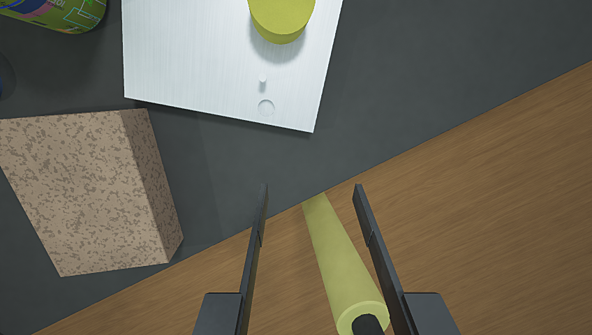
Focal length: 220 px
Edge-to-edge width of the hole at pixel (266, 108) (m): 0.017
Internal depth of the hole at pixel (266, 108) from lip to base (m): 0.005
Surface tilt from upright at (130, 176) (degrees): 90
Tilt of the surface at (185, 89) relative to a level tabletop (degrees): 0
